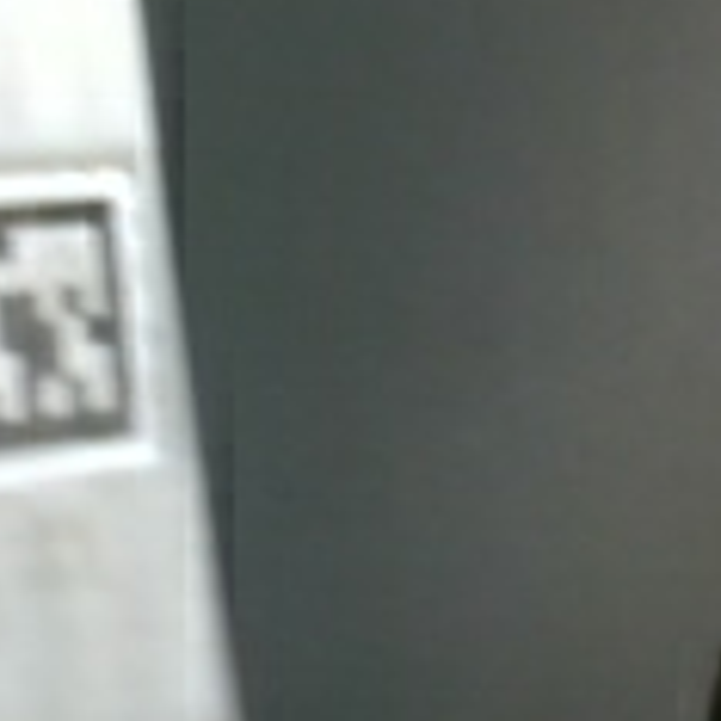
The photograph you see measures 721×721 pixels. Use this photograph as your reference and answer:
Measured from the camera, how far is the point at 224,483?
0.14m

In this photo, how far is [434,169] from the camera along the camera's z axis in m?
0.18

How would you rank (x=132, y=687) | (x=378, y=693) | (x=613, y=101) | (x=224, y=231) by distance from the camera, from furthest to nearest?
(x=613, y=101), (x=224, y=231), (x=378, y=693), (x=132, y=687)

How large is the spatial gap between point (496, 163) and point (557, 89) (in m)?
0.02

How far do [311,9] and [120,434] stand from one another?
3.60 inches

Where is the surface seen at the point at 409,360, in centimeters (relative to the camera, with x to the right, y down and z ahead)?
(0.8, 0.0, 15.9)

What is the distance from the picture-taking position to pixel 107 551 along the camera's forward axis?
9.9 cm

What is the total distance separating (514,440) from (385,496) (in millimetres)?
23

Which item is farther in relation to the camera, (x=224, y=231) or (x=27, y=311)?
(x=224, y=231)

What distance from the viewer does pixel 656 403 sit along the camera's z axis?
0.554ft

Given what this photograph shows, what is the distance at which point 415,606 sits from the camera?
14.4 cm

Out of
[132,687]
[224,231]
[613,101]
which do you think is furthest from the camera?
[613,101]

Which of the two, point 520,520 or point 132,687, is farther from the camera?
point 520,520

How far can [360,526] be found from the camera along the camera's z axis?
0.15 metres

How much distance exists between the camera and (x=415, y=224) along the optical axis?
0.17 m

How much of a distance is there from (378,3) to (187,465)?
0.10 m

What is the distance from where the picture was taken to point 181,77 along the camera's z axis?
169mm

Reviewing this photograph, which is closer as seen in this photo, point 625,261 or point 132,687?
point 132,687

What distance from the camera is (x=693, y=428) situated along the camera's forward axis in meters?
0.17

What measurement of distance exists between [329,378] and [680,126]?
0.272 ft

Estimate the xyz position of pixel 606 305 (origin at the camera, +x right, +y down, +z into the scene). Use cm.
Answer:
(4.2, -0.6, 17.4)

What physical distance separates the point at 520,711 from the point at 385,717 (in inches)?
0.77

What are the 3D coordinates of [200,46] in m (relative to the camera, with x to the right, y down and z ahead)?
(-0.029, -0.032, 0.173)
